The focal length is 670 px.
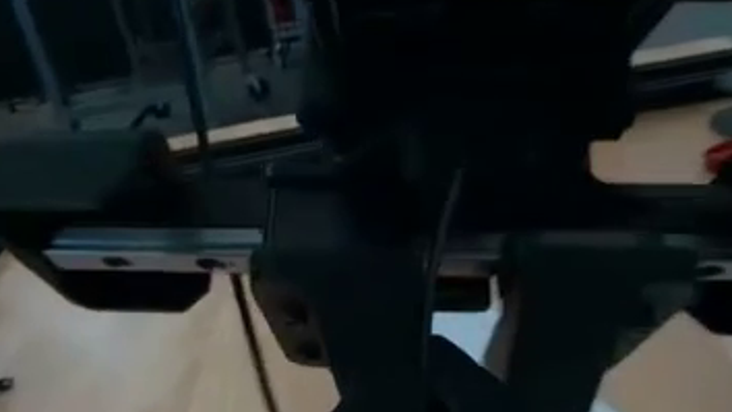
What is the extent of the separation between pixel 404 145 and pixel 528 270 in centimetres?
3.4

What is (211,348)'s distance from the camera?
0.378 m

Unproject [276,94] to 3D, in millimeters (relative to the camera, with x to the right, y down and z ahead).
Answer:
(-454, -558, 3423)

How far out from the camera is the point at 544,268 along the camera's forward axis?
0.389 ft

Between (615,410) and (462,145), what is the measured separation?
0.199 meters

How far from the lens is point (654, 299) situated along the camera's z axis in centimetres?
12.1

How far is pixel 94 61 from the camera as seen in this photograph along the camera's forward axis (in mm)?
3599

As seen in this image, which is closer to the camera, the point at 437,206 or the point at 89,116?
the point at 437,206

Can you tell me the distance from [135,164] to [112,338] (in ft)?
1.042

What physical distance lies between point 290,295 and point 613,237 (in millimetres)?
60

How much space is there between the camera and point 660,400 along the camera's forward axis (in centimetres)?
28.1

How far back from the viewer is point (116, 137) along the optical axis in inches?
4.96

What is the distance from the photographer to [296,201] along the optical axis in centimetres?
12.9

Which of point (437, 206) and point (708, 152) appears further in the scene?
point (708, 152)

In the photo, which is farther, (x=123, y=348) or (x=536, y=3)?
(x=123, y=348)

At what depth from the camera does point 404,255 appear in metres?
0.118

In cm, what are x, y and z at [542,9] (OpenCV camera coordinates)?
(2.7, -3.0, 10.5)
